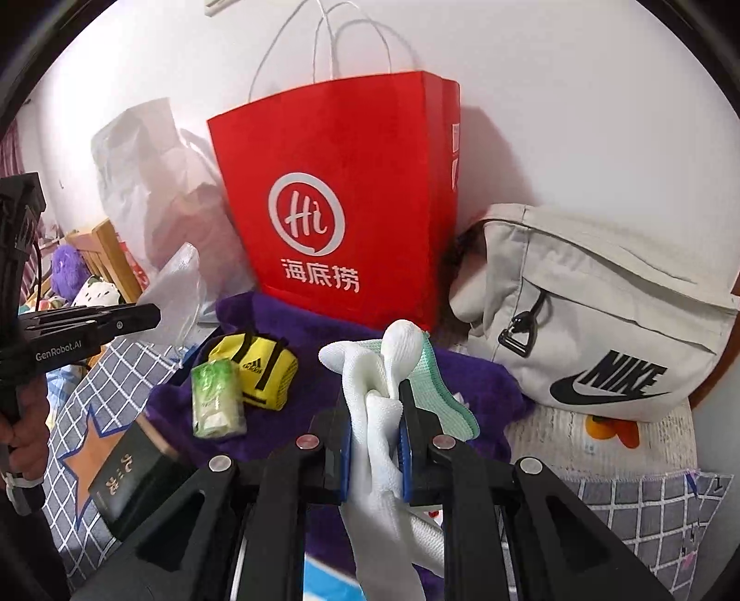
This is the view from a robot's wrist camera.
What depth would a depth sensor at the camera report for the point at (576,119)? Answer: about 18.2 centimeters
distance the point at (246,490) and the point at (483,131) Answer: about 33.1 centimeters
Please report the distance between the lens and the point at (483,131). Answer: about 23.7 centimeters
How far back from the lens is the point at (266,441)? Answer: about 23.6 centimeters
Depth to the point at (246,490), please. Answer: about 6.2 centimeters
What's the range from the camera to the point at (164,214)? Answer: about 25.2 centimeters
How far off is the point at (226,370) from whoever took this picture? Answer: about 25.0 centimeters
In this picture, how far from the camera is the point at (367,511)? Answer: about 6.8 centimeters
